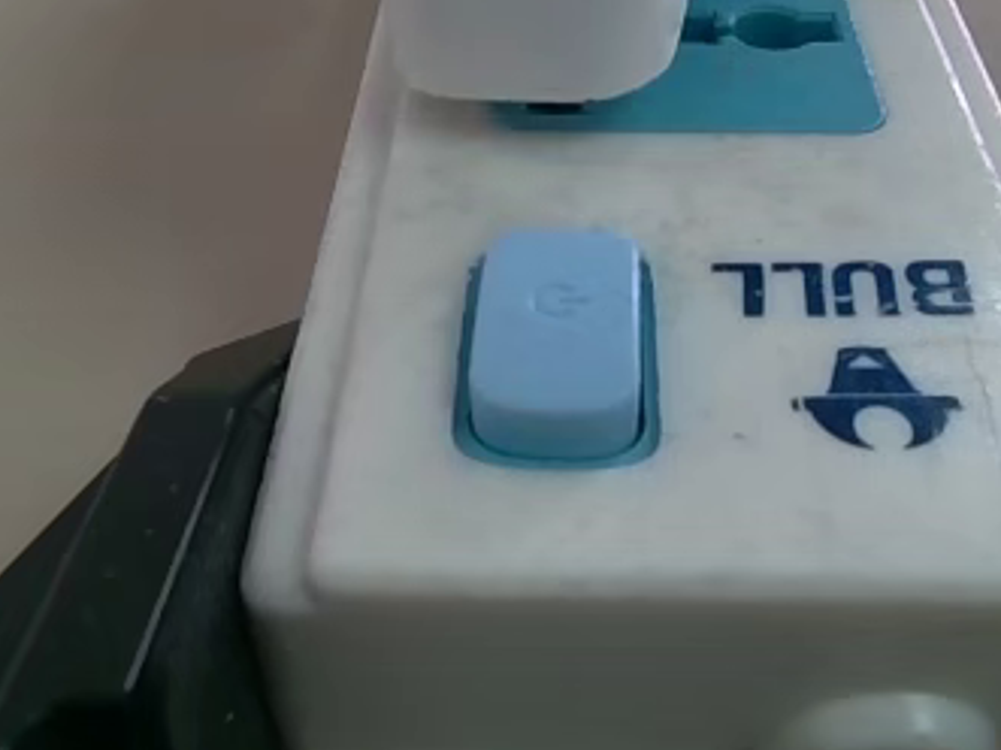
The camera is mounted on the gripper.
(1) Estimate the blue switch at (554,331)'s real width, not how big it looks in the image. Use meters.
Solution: Probably around 0.012 meters.
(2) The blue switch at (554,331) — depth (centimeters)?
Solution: The camera is 7.9 centimeters from the blue switch at (554,331).
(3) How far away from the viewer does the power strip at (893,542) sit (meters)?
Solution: I'd say 0.072 meters.
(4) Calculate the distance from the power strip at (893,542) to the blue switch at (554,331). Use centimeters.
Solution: About 2.5 centimeters, straight-line.
